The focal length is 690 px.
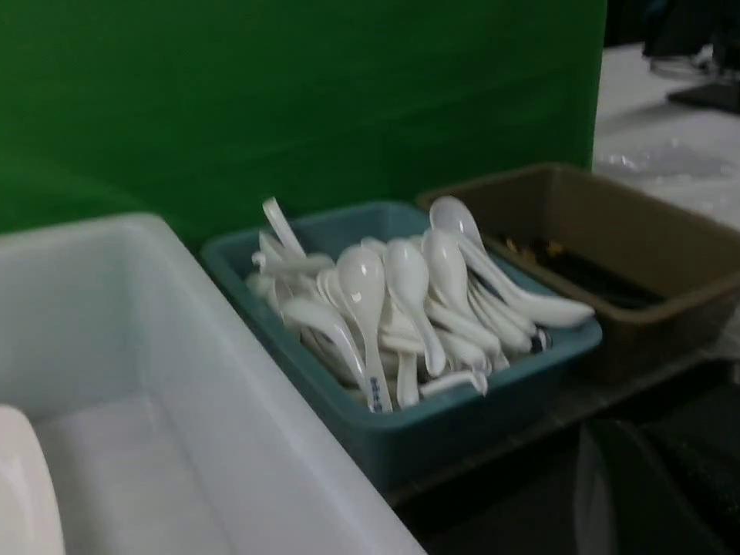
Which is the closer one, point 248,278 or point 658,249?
point 248,278

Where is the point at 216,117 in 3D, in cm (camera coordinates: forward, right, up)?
(63.5, -13.9, 14.5)

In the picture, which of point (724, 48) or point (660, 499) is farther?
point (724, 48)

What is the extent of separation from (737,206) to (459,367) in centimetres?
71.6

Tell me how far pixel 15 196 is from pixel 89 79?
11.4cm

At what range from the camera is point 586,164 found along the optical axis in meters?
0.937

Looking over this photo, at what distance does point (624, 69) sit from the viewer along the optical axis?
176.5 cm

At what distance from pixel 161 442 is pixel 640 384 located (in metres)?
0.416

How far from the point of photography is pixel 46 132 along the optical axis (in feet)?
1.867

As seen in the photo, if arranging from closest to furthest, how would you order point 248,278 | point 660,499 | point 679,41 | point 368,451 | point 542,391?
point 660,499
point 368,451
point 542,391
point 248,278
point 679,41

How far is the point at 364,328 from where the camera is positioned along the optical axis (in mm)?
546

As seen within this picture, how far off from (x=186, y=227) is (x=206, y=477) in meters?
0.259

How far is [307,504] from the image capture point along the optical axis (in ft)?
1.082

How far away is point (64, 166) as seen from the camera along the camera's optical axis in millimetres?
586

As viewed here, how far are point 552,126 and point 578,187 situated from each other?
0.088 meters

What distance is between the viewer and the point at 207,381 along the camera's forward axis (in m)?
0.448

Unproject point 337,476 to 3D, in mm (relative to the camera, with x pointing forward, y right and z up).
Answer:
(319, -15, -92)

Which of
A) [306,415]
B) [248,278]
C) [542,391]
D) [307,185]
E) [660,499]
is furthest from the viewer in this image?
[307,185]

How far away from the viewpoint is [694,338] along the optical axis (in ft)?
2.145

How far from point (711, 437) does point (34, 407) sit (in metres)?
0.544

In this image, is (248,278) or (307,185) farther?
(307,185)

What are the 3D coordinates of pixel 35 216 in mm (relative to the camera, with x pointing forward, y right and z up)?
(590, -280, 51)

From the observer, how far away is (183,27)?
0.588 metres
